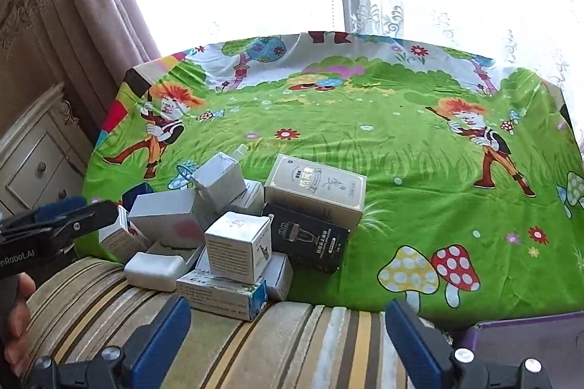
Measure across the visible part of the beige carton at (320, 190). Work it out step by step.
Actual span ≈ 9.6 cm
Opposite edges: (269, 173), (363, 205)
Span in the image = √((363 − 269)² + (205 − 173)²) = 99 px
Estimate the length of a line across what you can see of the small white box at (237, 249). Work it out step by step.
Actual span ≈ 5.4 cm
Opposite edges: (233, 279), (243, 214)
Span in the image = √((243 − 233)² + (279 − 214)²) = 66 px
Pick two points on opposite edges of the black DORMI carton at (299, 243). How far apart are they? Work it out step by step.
Actual span ≈ 4.4 cm
Opposite edges: (293, 262), (308, 216)
Span in the image = √((308 − 293)² + (262 − 216)²) = 48 px
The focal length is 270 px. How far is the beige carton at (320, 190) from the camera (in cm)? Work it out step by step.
Distance = focal length × actual span / span in the image = 270 × 9.6 / 99 = 26.2 cm
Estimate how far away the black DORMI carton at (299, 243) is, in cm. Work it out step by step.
Distance = focal length × actual span / span in the image = 270 × 4.4 / 48 = 24.8 cm
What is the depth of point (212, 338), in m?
0.186
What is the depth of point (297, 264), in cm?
26.7
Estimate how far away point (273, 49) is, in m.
0.591
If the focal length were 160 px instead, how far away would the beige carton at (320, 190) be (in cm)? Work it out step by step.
Distance = focal length × actual span / span in the image = 160 × 9.6 / 99 = 15.5 cm
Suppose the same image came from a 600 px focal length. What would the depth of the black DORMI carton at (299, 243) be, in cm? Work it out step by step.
Distance = focal length × actual span / span in the image = 600 × 4.4 / 48 = 55.0 cm
